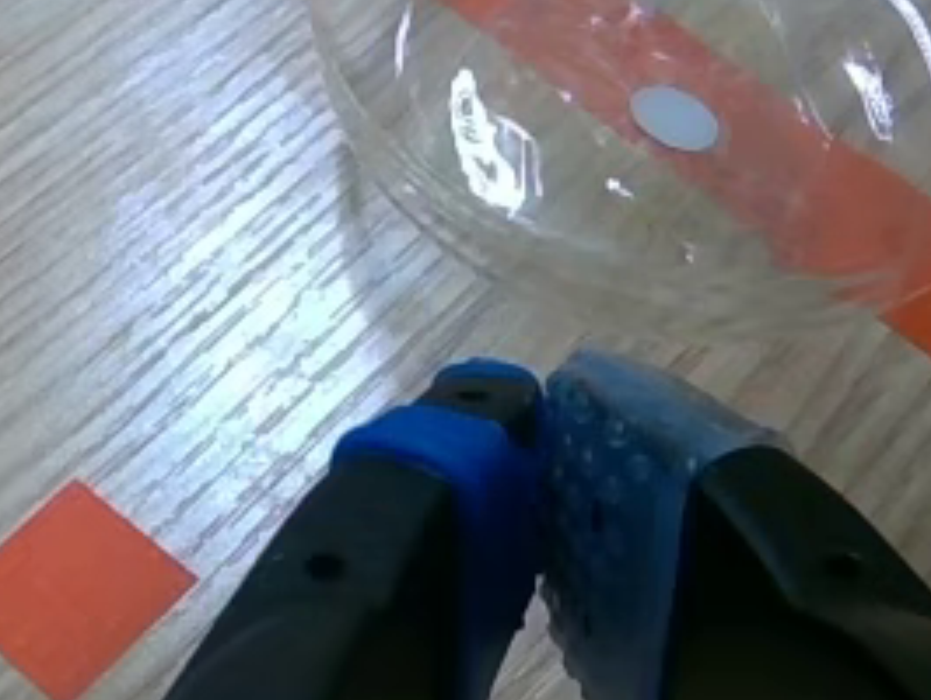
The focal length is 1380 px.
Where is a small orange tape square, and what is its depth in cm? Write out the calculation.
Position in the image: (78, 582)
Opposite edges: (3, 657), (134, 526)
Size in pixels = √((134 − 3)² + (657 − 526)²) = 185 px
Physical size ≈ 2.0 cm
Distance from the camera = focal length × physical size / size in pixels = 1380 × 2.0 / 185 = 14.9 cm
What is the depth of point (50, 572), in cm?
15.3
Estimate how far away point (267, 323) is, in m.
0.169
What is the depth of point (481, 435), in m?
0.109
